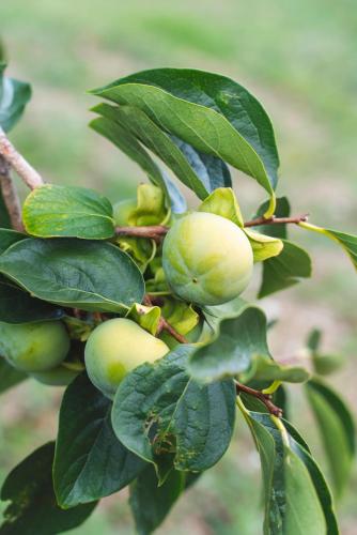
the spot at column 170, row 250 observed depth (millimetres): 597
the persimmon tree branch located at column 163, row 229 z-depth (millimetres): 643
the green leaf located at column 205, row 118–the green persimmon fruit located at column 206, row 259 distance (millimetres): 81
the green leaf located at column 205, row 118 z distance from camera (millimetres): 610
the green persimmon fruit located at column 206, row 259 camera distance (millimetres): 587
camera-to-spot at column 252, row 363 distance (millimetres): 525
